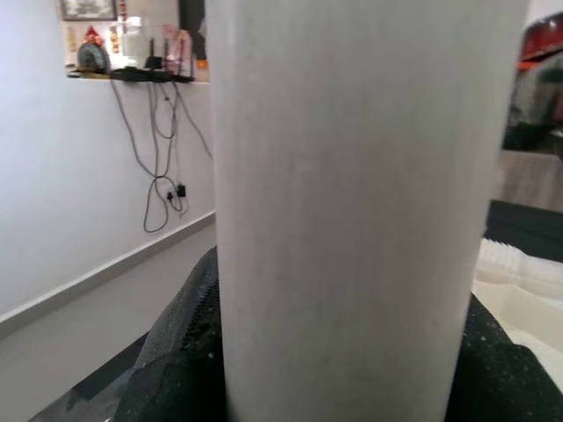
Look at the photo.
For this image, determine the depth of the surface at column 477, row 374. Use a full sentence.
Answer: The camera is 2.4 in from the surface at column 477, row 374.
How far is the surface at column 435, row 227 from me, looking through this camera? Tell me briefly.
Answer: 2.1 in.
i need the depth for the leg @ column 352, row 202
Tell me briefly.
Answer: Depth: 2.0 in.
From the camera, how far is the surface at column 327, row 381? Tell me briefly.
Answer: Approximately 2.2 in.
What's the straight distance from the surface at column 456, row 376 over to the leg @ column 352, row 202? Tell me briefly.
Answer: I get 1.5 in.
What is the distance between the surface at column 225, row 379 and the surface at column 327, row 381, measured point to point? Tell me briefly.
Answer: approx 0.7 in
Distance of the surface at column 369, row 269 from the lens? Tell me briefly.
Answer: Approximately 2.1 in.
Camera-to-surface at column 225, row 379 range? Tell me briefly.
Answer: About 2.4 in from the camera.
